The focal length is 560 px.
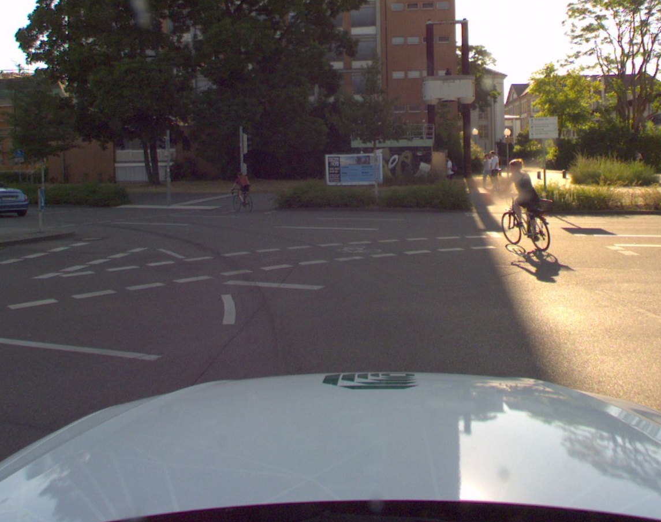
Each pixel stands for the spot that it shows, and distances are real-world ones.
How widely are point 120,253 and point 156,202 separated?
58.0 ft

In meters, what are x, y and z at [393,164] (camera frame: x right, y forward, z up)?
(3.68, 32.04, 5.54)

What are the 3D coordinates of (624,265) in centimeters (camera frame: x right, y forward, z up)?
(456, 859, -6)

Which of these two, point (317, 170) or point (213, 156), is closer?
point (213, 156)

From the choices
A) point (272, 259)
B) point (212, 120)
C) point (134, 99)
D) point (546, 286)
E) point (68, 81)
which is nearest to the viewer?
point (546, 286)

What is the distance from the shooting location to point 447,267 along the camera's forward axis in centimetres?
896

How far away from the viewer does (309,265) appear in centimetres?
937

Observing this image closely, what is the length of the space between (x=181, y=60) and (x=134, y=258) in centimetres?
2372

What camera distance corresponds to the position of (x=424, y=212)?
20.0 metres

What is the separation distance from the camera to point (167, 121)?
108 ft

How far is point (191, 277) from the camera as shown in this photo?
8665mm

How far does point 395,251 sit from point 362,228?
4502 mm

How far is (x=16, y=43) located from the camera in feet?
108

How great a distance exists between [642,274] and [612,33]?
45.7m

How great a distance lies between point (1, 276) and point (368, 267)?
583cm

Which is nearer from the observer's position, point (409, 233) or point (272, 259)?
point (272, 259)

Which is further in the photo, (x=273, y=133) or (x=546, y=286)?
(x=273, y=133)

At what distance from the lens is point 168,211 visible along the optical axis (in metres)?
23.5

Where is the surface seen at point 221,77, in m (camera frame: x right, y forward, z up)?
(-7.39, 36.65, 12.16)

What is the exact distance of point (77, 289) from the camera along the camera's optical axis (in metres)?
7.97

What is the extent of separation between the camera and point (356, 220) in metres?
17.5

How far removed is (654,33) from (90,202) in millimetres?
47297

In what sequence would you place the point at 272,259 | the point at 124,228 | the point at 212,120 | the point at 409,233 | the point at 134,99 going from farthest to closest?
the point at 212,120 > the point at 134,99 > the point at 124,228 > the point at 409,233 > the point at 272,259
